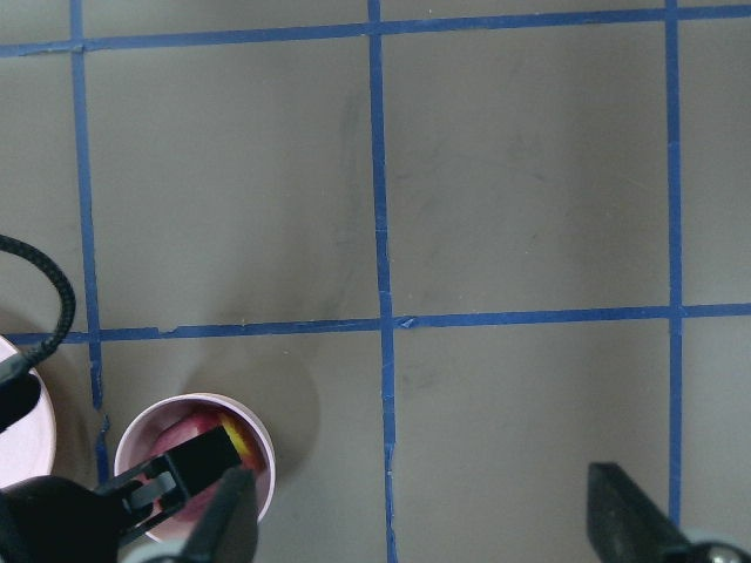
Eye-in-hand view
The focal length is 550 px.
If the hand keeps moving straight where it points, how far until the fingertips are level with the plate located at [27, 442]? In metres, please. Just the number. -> 0.279
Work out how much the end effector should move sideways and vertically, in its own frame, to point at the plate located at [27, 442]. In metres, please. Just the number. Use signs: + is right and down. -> -0.307, 0.105
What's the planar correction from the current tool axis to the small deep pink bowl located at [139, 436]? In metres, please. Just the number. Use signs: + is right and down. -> -0.193, 0.083
